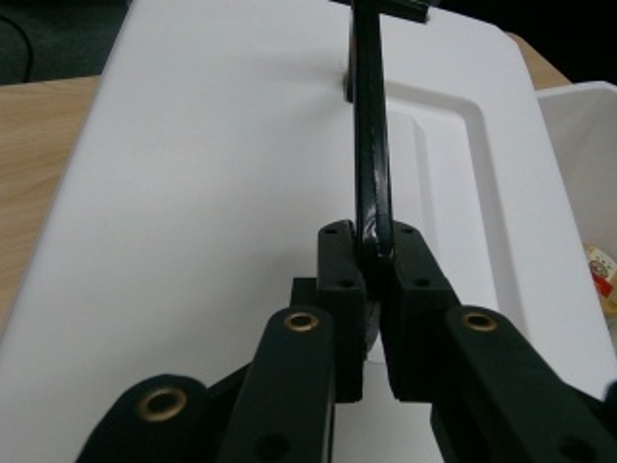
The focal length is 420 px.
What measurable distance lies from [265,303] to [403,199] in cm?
9.1

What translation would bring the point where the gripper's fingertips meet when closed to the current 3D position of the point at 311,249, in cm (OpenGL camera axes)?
(-1.3, 0.1, -4.5)

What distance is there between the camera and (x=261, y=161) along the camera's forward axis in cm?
17.3

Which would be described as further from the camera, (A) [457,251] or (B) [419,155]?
(B) [419,155]

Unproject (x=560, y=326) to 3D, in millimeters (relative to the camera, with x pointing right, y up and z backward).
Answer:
(100, -38, -162)

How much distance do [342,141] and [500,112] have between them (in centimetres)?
9.7

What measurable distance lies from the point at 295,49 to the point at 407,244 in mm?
154

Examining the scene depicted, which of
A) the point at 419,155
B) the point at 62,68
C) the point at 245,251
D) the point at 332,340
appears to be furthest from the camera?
the point at 62,68

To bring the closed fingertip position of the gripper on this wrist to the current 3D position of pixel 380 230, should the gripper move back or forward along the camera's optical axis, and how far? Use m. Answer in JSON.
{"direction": "back", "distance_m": 0.024}

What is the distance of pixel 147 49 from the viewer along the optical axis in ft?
0.626

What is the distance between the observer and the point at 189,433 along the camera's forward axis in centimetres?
5.4

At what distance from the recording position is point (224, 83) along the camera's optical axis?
0.190 m

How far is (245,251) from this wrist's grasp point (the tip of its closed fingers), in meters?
0.048

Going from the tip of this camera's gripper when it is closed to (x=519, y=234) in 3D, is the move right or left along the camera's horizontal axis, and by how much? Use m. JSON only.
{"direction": "right", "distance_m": 0.080}

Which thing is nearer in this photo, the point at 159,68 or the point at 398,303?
the point at 398,303

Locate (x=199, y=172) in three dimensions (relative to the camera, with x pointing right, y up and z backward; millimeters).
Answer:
(-42, 23, -164)

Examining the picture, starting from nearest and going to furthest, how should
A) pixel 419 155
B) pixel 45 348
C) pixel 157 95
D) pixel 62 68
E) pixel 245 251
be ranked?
pixel 45 348 → pixel 245 251 → pixel 157 95 → pixel 419 155 → pixel 62 68

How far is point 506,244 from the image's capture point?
0.180 meters

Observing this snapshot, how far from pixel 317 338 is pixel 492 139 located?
0.182 meters

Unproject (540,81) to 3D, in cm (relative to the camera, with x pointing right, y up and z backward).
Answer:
(32.5, 20.9, -57.0)

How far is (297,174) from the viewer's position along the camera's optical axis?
17.4 cm

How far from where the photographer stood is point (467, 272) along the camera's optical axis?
0.582 ft

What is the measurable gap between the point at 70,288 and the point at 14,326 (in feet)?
0.052

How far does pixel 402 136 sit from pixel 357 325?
15.4 cm

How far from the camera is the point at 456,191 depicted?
0.199m

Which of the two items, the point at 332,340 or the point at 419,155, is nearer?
the point at 332,340

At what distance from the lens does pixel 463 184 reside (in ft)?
0.663
